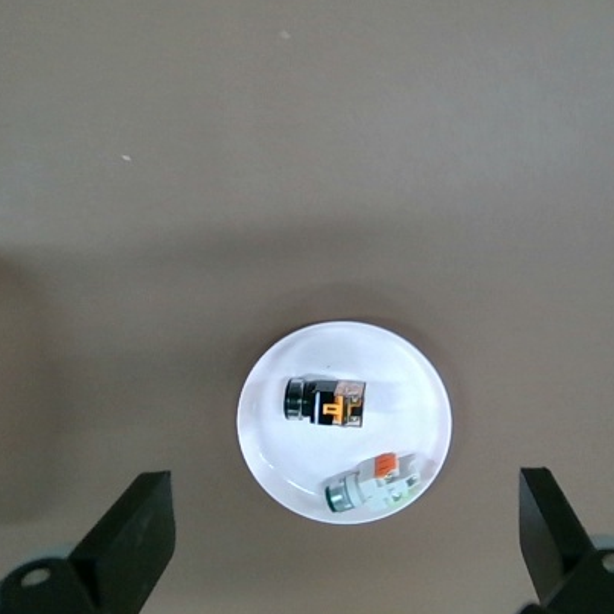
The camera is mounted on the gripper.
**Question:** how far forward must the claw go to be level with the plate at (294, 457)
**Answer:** About 348 millimetres.

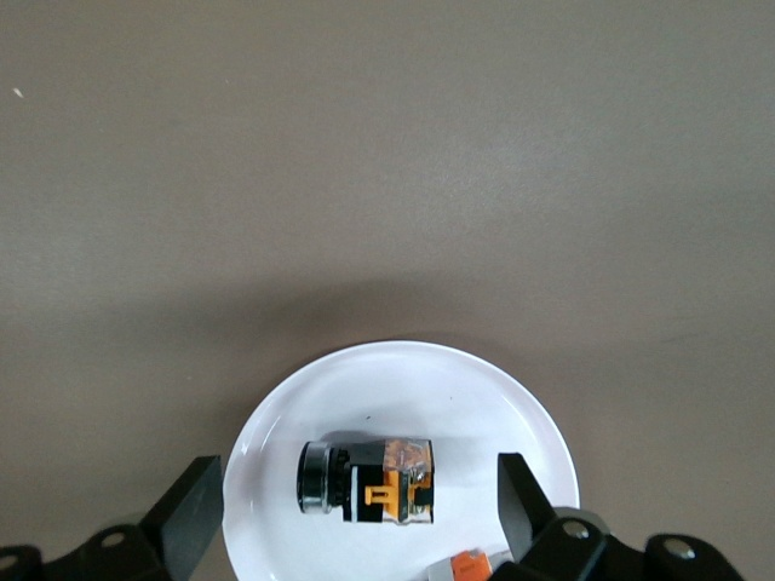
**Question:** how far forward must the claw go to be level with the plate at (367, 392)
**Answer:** About 85 millimetres.

